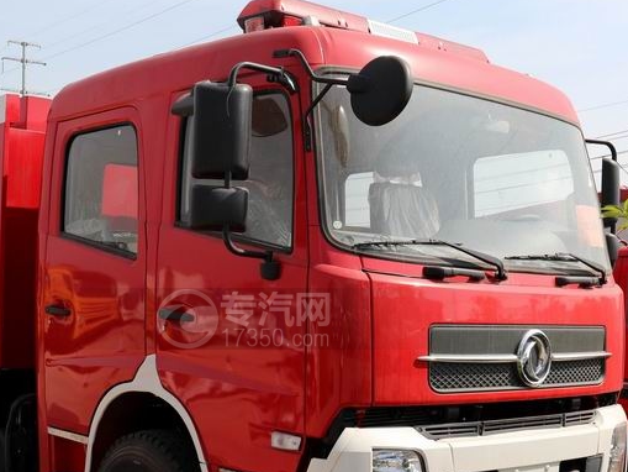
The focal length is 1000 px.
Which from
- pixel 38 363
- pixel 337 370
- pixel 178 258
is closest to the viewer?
pixel 337 370

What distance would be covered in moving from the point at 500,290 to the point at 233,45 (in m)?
1.64

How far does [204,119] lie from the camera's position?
4033 mm

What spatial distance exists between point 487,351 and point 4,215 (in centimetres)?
311

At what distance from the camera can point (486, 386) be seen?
4.35 metres

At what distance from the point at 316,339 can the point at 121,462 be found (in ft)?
4.73

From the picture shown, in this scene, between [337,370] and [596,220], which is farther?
[596,220]

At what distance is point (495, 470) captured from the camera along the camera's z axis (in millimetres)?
4270

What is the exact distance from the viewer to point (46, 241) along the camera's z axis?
18.0ft

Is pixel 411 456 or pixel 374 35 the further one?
pixel 374 35

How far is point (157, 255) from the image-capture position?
4.78m

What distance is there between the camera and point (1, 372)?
5.85m

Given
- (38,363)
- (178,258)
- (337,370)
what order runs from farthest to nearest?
(38,363), (178,258), (337,370)

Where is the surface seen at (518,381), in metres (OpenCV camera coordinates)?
(0.91, 0.65, 4.47)

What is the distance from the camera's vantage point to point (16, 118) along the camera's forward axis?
237 inches

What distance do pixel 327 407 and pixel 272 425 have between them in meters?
0.31

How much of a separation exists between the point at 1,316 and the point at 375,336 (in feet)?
9.31

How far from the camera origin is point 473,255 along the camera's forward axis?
4.38 m

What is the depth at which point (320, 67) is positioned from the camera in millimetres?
4274

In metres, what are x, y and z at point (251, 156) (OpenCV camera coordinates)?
(-0.28, -0.35, 4.47)

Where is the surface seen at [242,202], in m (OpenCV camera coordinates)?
(-0.29, -0.14, 4.08)

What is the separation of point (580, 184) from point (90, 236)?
256 centimetres

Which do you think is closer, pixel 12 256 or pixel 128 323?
pixel 128 323
